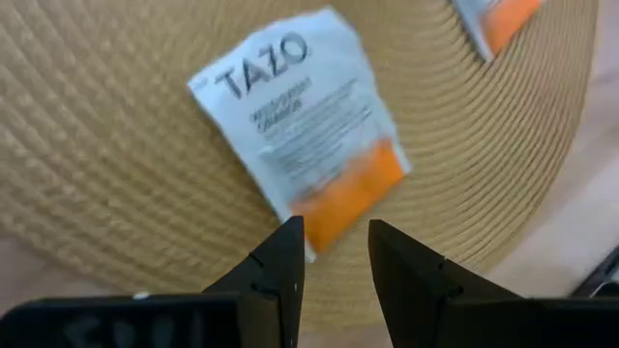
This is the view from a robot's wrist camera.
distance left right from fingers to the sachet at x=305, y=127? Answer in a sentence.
Lining my fingers up with the sachet at x=305, y=127 takes a sideways move of 1.3 centimetres left.
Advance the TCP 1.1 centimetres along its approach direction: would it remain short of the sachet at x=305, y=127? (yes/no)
yes
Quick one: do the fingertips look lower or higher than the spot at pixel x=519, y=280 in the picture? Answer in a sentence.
The fingertips are higher in the picture.
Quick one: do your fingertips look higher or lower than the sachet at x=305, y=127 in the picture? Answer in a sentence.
The fingertips are lower in the picture.
